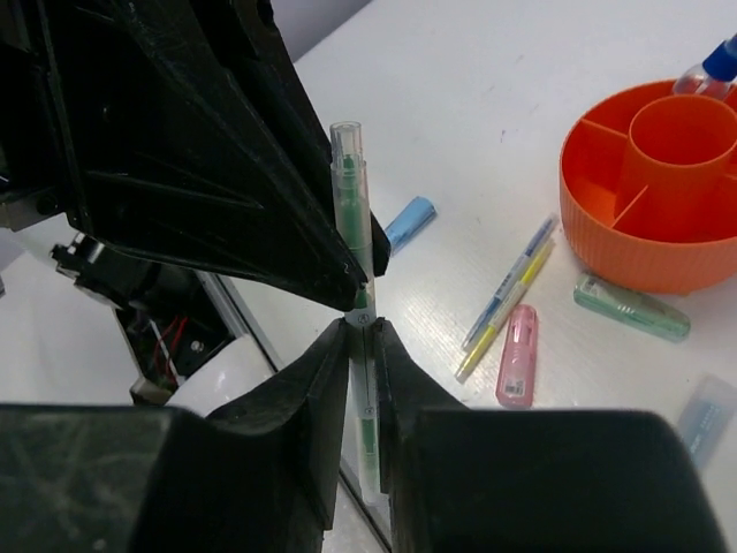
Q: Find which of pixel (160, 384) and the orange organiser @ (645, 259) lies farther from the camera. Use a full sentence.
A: In terms of distance to the camera, between pixel (160, 384) and the orange organiser @ (645, 259) the larger belongs to pixel (160, 384).
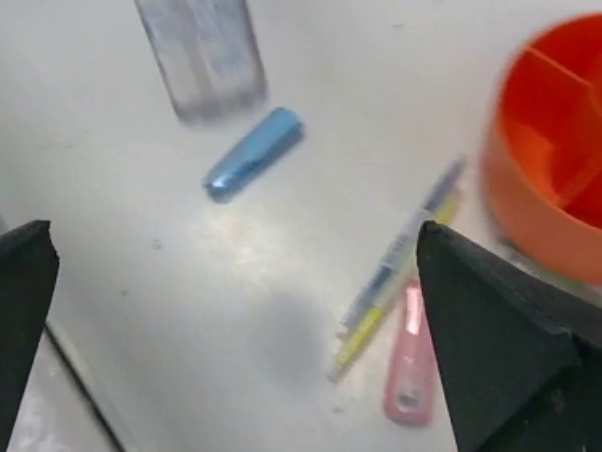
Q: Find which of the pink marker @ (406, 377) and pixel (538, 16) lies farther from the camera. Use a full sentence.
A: In terms of distance to the camera, between the pink marker @ (406, 377) and pixel (538, 16) the larger belongs to pixel (538, 16).
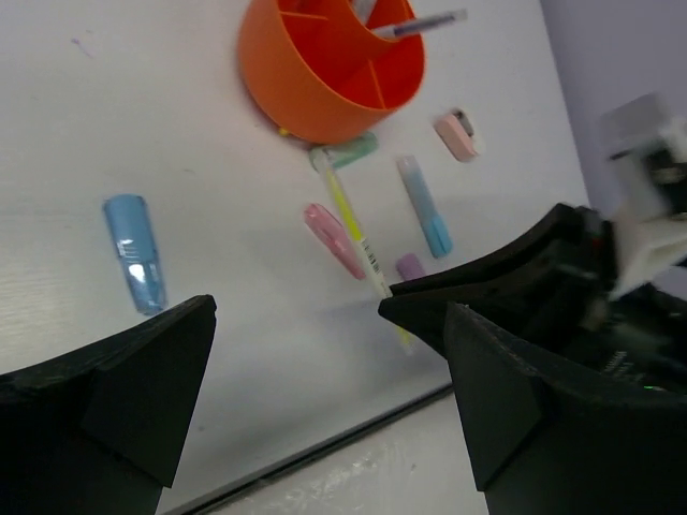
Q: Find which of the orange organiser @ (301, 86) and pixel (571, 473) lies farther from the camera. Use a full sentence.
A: In terms of distance to the camera, between the orange organiser @ (301, 86) and pixel (571, 473) the larger belongs to the orange organiser @ (301, 86).
